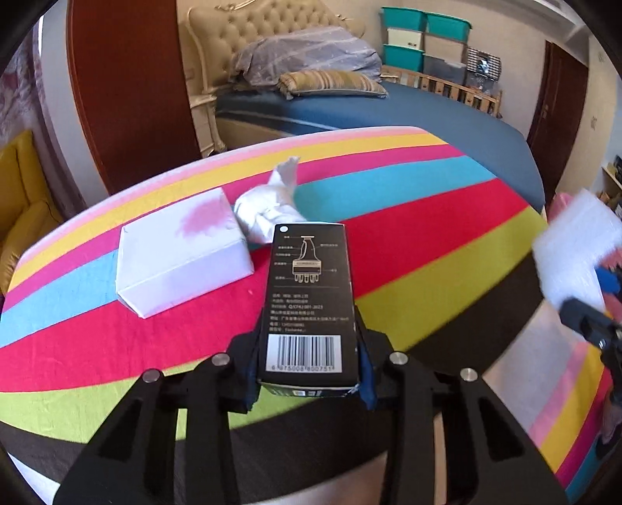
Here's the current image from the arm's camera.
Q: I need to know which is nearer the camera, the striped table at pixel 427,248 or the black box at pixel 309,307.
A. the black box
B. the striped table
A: A
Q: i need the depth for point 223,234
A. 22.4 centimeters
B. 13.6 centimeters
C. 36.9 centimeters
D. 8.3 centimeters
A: B
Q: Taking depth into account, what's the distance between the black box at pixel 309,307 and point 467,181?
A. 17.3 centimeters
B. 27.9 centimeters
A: B
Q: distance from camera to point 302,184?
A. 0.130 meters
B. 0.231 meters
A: B
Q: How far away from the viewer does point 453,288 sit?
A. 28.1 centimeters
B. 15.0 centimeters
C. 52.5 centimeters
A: B
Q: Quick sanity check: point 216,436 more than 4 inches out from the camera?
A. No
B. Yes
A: A
